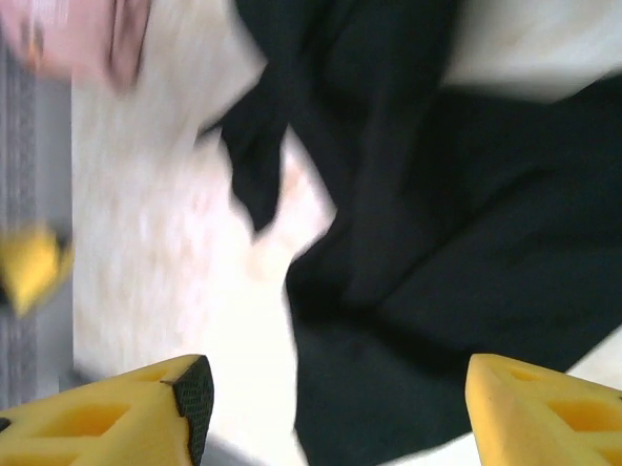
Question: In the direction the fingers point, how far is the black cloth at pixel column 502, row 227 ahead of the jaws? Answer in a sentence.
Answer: Along the tool axis, the black cloth at pixel column 502, row 227 sits beyond the tool tip by 152 mm.

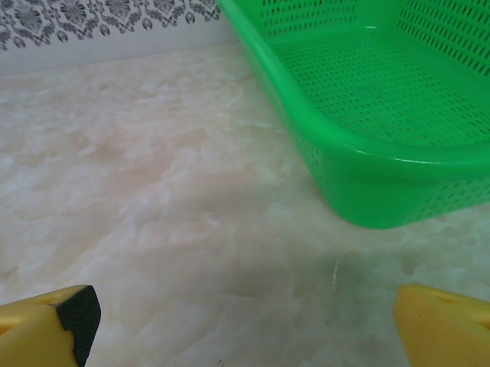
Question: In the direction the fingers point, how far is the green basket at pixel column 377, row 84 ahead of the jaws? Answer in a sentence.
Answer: Along the tool axis, the green basket at pixel column 377, row 84 sits beyond the tool tip by 271 mm.

